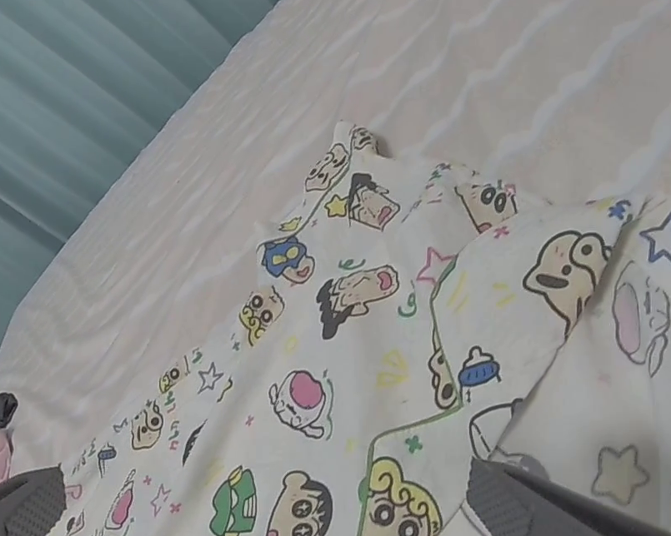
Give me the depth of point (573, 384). Close to 17 cm.
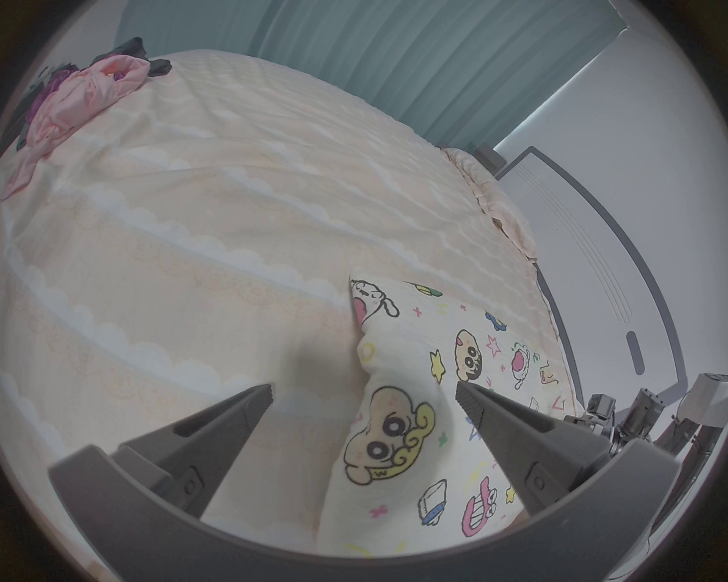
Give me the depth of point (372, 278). Close to 14 cm.
